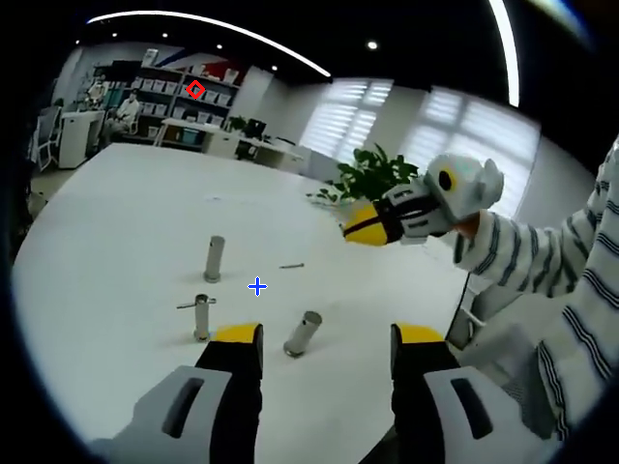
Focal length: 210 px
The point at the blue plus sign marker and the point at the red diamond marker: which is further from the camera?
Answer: point at the red diamond marker
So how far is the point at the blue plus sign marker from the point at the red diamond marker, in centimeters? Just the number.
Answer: 520.0
